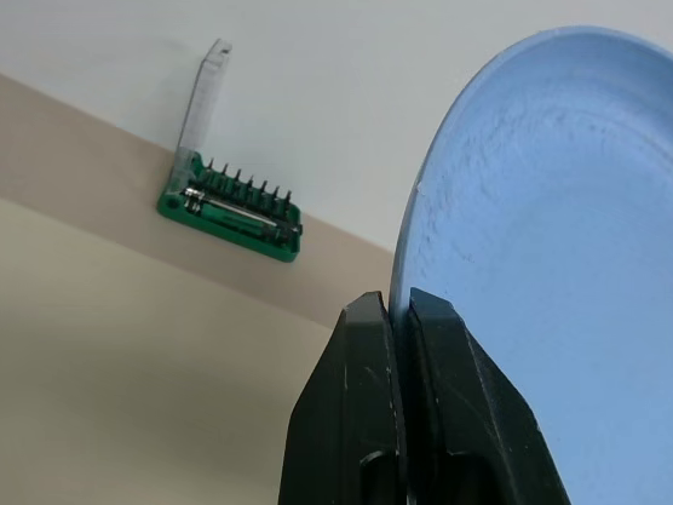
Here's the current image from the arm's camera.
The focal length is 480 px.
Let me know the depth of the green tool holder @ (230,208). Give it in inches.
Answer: The camera is 19.9 in from the green tool holder @ (230,208).
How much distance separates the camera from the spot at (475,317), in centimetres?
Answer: Depth: 12.1 cm.
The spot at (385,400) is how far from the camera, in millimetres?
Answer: Roughly 64 mm.
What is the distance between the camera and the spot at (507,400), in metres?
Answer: It's about 0.066 m away.
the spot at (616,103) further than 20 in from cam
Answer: no
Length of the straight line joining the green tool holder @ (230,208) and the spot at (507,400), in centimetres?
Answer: Approximately 46.5 cm.
